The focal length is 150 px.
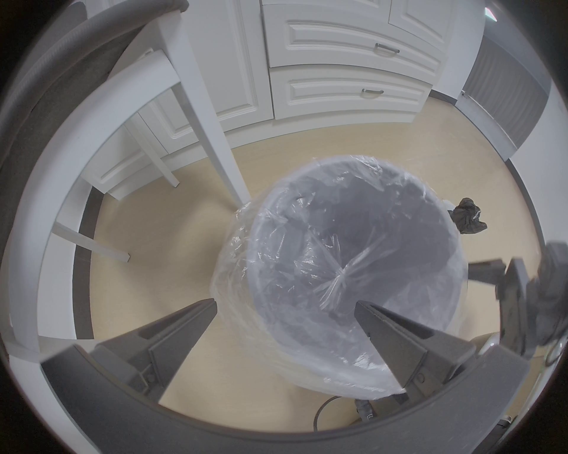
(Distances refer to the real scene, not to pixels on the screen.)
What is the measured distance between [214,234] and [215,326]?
0.796 ft

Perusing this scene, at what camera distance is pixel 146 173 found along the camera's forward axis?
469 mm

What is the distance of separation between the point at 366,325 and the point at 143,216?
0.70 m

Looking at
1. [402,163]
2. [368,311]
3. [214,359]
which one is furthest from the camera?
[402,163]

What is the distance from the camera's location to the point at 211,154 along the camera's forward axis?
0.588 feet

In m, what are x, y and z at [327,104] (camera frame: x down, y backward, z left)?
(-0.451, -0.457, -0.160)

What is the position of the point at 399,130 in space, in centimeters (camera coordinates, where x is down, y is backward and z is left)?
(-48.2, -56.8, -57.3)

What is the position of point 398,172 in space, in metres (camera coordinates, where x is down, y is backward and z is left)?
(-0.068, -0.156, -0.142)

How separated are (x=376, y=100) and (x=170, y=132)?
78.5cm

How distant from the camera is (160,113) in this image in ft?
1.02

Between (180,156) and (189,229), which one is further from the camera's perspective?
(180,156)

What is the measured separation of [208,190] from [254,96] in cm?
33.6

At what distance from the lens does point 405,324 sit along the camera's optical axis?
5.2cm

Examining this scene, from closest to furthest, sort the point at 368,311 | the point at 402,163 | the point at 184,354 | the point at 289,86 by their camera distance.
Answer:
the point at 184,354 < the point at 368,311 < the point at 289,86 < the point at 402,163

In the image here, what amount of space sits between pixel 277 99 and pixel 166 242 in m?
0.57

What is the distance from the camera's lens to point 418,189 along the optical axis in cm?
14.7

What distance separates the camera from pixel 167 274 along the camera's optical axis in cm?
37.0

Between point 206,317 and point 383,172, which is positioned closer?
point 206,317

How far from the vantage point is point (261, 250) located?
14.1cm

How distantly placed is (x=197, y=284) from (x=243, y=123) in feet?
1.72

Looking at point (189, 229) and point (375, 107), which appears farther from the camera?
point (375, 107)

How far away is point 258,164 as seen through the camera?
0.50 m

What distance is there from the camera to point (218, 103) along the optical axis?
0.36m
